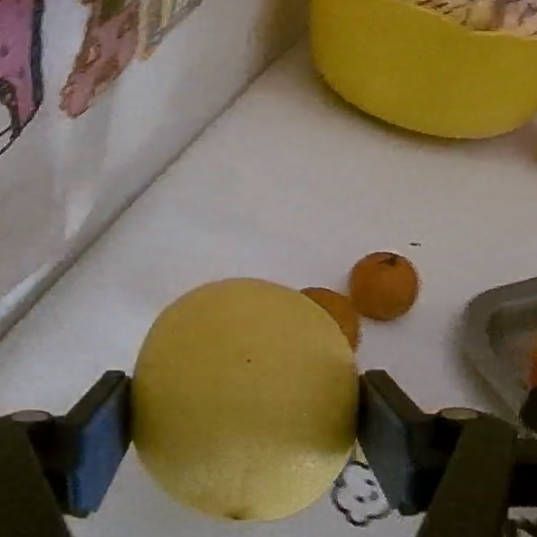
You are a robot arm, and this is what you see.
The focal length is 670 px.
For the large yellow fruit at <245, 386>, the width is forty-nine millimetres.
Of the large yellow fruit at <245, 386> and the yellow bowl, the camera is closer to the large yellow fruit.
The distance between the camera and the metal tray comes out to two hundred seventy-two millimetres.
Measured point to point, the yellow bowl at <411, 67> and the large yellow fruit at <245, 386> are two hundred seventy-eight millimetres apart.
